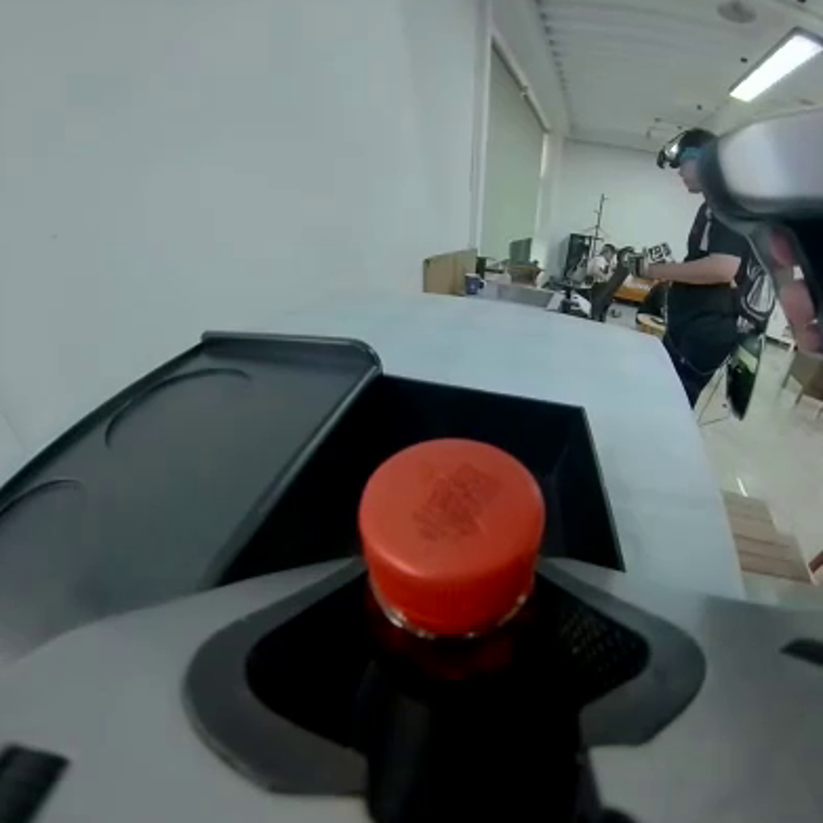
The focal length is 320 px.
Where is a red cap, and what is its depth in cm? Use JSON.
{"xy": [453, 535], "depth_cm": 7.0}
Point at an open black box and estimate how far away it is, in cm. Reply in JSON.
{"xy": [491, 432], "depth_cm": 18.8}
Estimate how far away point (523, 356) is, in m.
0.376
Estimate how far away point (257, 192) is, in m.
0.540
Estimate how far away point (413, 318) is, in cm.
48.5
